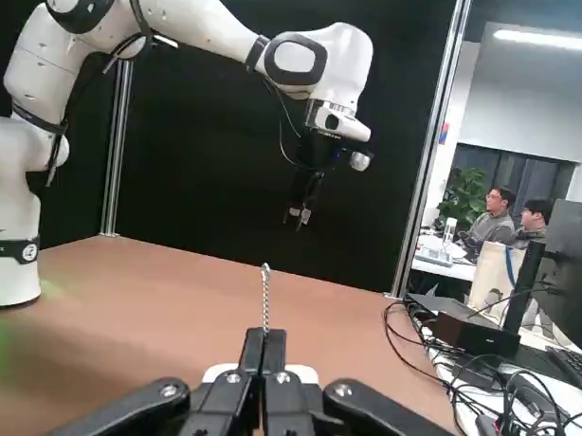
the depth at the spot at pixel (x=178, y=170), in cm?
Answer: 143.7cm
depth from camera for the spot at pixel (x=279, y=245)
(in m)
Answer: 1.417m
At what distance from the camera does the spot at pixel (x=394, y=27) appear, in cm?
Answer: 123.1cm
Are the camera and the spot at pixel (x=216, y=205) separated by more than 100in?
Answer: Nope
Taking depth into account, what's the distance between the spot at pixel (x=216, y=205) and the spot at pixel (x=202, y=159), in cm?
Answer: 18.4cm
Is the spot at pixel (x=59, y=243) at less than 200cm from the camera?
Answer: Yep
